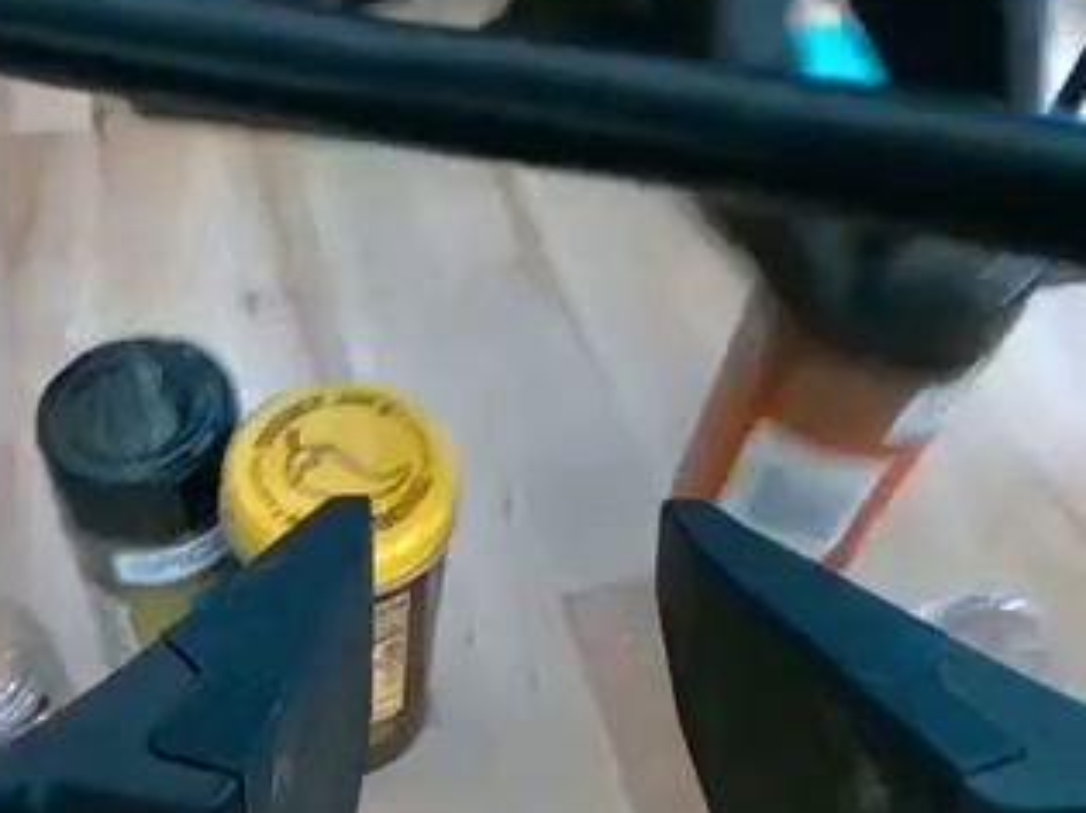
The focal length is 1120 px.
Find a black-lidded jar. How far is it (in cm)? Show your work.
Position in the image: (139, 401)
Edges: (66, 513), (222, 457)
Size in the image = √((222 - 66)² + (513 - 457)²) = 166 px
Actual size ≈ 3.7 cm
Distance = focal length · actual size / size in the image = 1120 · 3.7 / 166 = 25.0 cm
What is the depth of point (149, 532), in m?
0.243
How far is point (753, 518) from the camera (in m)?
0.238
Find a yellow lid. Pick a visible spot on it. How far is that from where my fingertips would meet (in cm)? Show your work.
Where the fingertips would meet: at (525, 545), depth ≈ 10.9 cm
Yellow lid: at (339, 439), depth ≈ 23.6 cm
Ahead = object depth - fingertip depth = 23.6 - 10.9 = 12.7 cm
Right of the fingertips ≈ -2.7 cm
Down from the fingertips ≈ -0.1 cm
Total distance = √(ahead² + right² + down²) = √(12.7² + (-2.7)² + (-0.1)²) = 13.0 cm
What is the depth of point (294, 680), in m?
0.069
